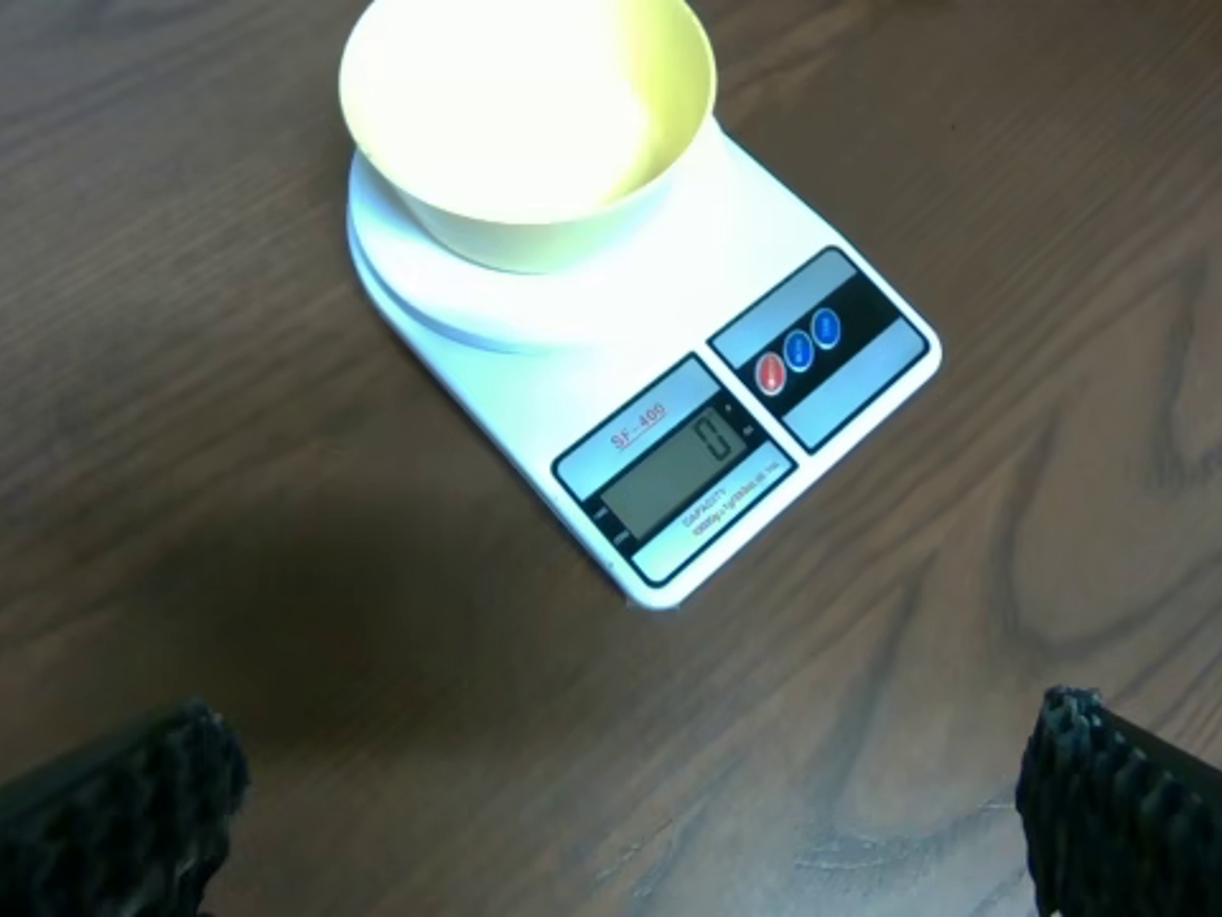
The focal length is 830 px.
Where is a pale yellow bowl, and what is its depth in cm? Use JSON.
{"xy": [525, 103], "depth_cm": 29.9}
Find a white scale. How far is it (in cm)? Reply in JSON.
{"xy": [673, 373], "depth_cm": 29.1}
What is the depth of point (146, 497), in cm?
28.9
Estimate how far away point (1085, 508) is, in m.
0.301
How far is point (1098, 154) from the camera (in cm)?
36.7
